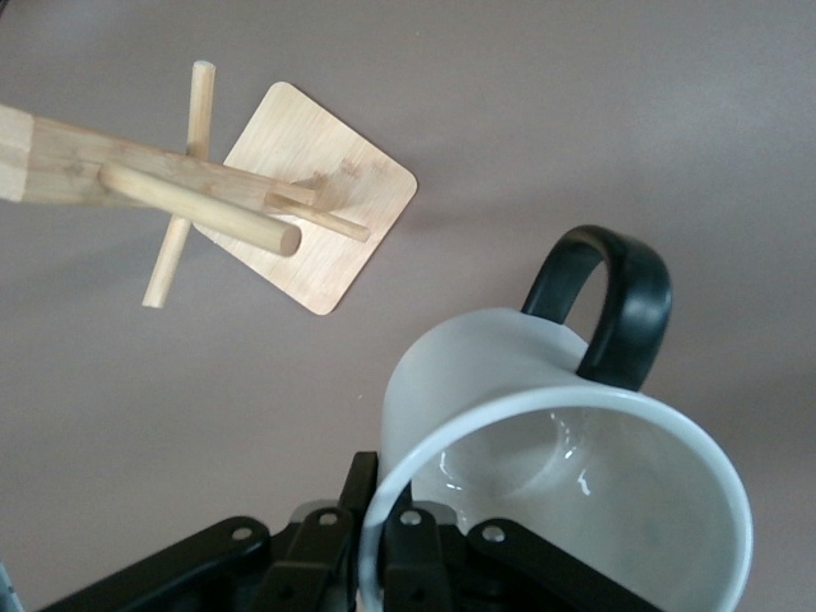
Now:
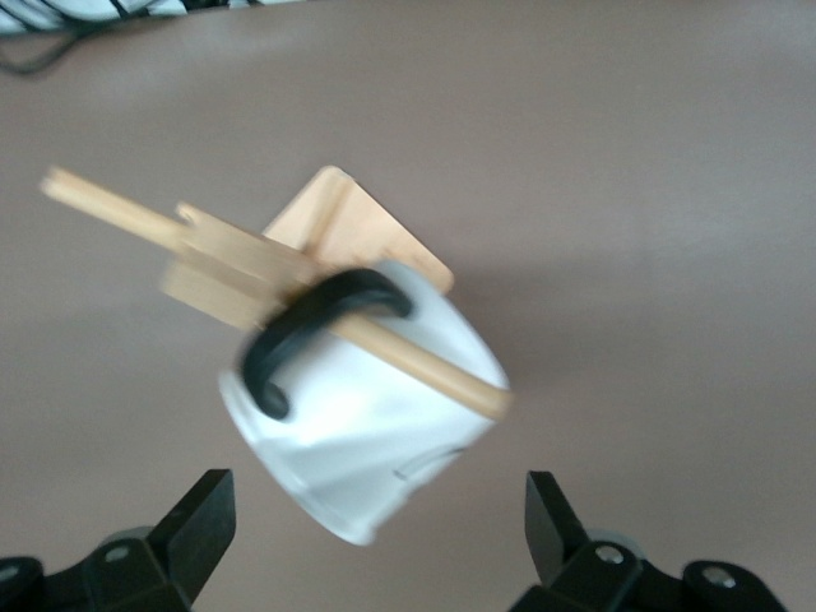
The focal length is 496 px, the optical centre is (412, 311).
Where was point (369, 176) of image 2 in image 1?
[319, 87]
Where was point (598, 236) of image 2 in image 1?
[569, 116]
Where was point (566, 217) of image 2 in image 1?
[532, 100]
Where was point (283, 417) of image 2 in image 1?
moved
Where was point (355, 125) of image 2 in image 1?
[298, 34]
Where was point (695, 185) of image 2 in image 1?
[677, 41]
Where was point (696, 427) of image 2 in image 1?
[693, 309]
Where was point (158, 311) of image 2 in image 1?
[143, 251]
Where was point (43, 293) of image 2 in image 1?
[41, 247]
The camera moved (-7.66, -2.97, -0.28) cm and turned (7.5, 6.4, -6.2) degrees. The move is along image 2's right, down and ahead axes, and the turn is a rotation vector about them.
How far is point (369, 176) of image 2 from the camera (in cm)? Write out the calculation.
Same point in image 1: (319, 87)
Lens distortion: small
Corrected for the turn = (319, 87) rotated by (-7.5, -6.4, 6.2) degrees = (287, 146)
Disparity in x = 287 − 369 = -82 px
Pixels from centre = 287 − 412 = -125 px
Depth = (focal length × move right − pixels from centre × move ahead) ÷ disparity = (496 × (-7.66) − (-125) × (-0.28)) ÷ (-82) = (-3799.36 − 35) ÷ (-82) = -3834.36 ÷ (-82) = 46.8 cm
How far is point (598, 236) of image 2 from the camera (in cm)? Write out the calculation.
Same point in image 1: (569, 116)
Lens distortion: small
Corrected for the turn = (569, 116) rotated by (-7.5, -6.4, 6.2) degrees = (520, 206)
Disparity in x = 520 − 598 = -78 px
Pixels from centre = 520 − 412 = 108 px
Depth = (focal length × move right − pixels from centre × move ahead) ÷ disparity = (496 × (-7.66) − 108 × (-0.28)) ÷ (-78) = (-3799.36 − (-30.24)) ÷ (-78) = -3769.12 ÷ (-78) = 48.3 cm
